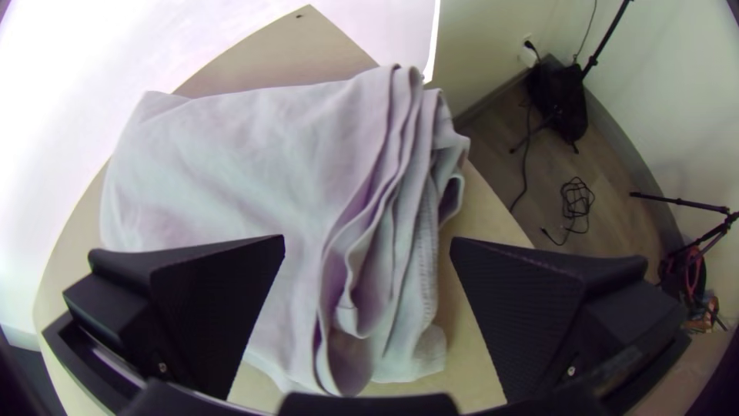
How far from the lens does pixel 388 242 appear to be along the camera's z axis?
116mm

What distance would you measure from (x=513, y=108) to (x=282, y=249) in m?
1.261

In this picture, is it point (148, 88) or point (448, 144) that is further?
point (148, 88)

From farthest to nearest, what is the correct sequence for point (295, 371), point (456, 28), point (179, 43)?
point (456, 28)
point (179, 43)
point (295, 371)

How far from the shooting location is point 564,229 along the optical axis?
871 mm

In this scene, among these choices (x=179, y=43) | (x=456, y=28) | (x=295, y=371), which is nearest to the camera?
(x=295, y=371)

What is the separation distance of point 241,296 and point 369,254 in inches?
2.43

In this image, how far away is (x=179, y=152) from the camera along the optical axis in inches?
5.88

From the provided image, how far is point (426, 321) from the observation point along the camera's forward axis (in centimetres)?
10.2

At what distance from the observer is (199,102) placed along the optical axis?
0.557 feet

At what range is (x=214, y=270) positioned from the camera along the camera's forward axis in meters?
0.059

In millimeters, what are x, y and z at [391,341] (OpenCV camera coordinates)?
(11, 79, 108)

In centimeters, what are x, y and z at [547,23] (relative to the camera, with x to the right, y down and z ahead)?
(72.1, -61.2, 74.7)

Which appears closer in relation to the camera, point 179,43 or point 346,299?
point 346,299

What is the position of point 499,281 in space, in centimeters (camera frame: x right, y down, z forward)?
(4.0, 3.2, 6.9)

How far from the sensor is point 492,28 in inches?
24.64

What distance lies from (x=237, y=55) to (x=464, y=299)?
0.305 meters

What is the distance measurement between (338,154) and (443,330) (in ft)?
0.396

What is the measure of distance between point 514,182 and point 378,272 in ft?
3.407

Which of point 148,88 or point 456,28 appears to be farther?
point 456,28

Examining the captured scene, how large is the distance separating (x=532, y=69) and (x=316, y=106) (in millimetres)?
1282

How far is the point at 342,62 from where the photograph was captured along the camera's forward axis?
21.6 cm

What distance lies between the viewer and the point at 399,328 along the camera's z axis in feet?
0.352
